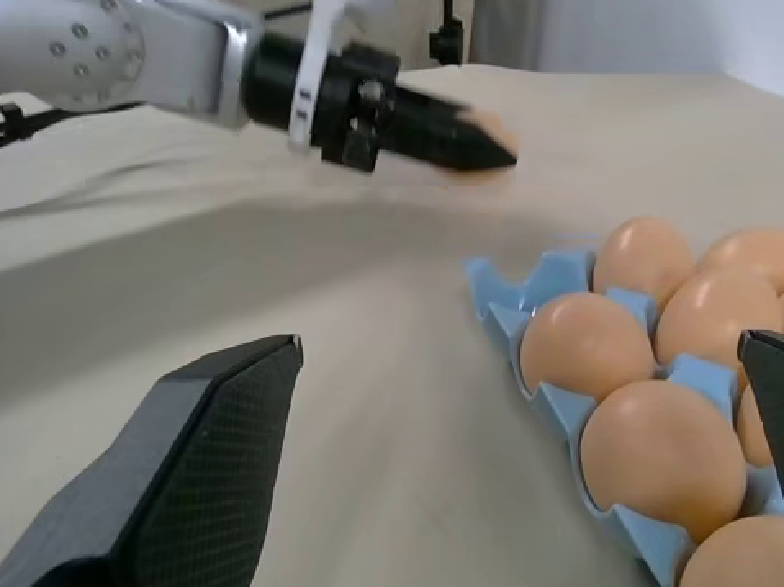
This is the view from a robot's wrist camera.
For a 1 inch opening, is the egg at (662, 457) narrow enough? Answer in JSON.
Answer: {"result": false}
